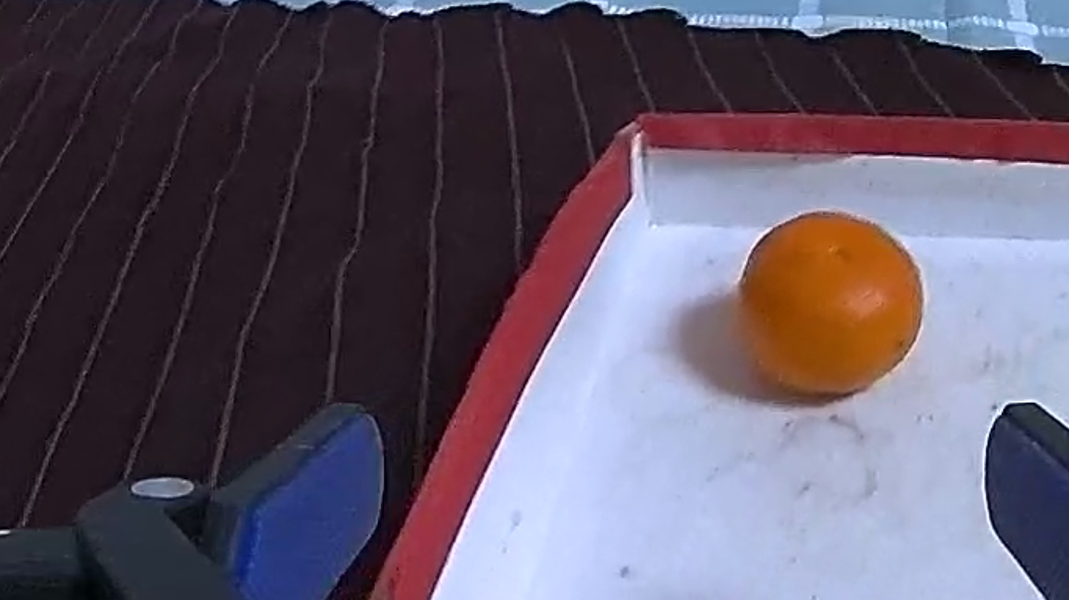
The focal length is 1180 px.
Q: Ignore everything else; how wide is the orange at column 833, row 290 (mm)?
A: 42 mm.
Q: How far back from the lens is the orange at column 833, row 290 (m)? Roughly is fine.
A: 0.26 m.
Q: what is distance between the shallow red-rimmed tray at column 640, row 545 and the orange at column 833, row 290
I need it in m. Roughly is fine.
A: 0.07 m.
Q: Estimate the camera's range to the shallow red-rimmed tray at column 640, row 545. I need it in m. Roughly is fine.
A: 0.23 m.
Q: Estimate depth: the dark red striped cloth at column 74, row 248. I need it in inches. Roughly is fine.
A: 13 in.
